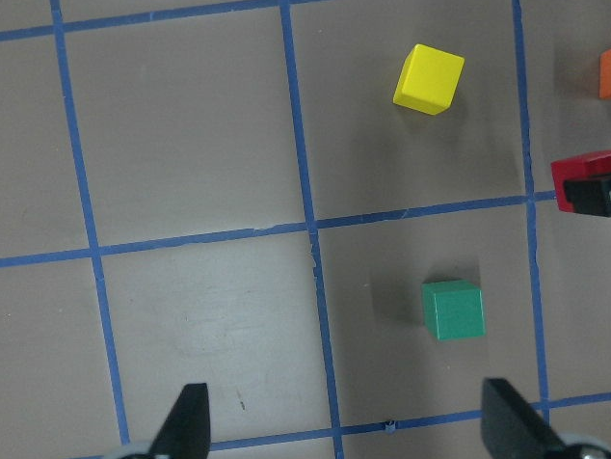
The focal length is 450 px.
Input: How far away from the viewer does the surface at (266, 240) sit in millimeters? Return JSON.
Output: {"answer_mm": 488}
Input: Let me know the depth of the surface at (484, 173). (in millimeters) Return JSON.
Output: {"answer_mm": 483}
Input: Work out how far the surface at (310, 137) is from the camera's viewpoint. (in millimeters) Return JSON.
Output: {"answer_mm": 478}
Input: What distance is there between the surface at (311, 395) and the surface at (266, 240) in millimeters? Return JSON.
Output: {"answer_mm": 183}
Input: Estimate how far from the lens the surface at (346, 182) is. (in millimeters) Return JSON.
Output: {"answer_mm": 483}
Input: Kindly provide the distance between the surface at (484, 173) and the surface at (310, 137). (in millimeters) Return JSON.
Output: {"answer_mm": 192}
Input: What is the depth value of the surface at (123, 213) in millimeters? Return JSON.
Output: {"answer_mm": 484}
